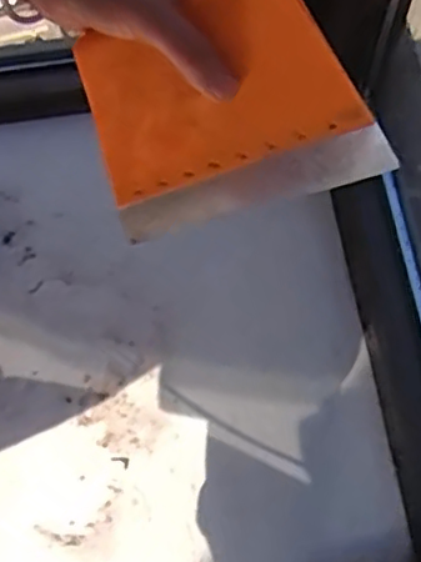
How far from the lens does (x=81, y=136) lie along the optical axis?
2.175 feet

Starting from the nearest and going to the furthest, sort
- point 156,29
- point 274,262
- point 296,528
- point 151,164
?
1. point 156,29
2. point 151,164
3. point 296,528
4. point 274,262

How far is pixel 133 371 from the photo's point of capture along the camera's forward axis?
0.59 m

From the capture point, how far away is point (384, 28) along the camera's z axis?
585mm

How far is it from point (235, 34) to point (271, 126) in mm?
50

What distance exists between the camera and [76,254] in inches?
25.28

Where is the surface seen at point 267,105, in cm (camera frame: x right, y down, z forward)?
(3.0, -9.2, 39.2)

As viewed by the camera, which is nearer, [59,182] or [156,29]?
[156,29]

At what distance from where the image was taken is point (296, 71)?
377mm

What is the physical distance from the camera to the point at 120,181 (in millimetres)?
447

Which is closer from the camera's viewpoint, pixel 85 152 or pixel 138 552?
pixel 138 552

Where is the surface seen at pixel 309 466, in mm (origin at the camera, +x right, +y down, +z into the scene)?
(75, 142, 559)

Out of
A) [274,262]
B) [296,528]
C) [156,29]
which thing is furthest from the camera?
[274,262]

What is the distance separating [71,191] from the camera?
0.66 metres

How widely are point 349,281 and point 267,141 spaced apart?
24.3 centimetres

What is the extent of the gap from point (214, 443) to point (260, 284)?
13.8 cm

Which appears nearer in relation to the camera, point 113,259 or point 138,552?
point 138,552

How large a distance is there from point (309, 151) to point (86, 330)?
11.22 inches

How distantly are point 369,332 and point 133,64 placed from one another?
307mm

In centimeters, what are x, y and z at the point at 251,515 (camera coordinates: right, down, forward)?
(3.1, 17.5, 54.7)

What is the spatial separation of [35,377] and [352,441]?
0.843ft

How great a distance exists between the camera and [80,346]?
0.61 m

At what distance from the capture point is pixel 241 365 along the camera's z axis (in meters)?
0.60
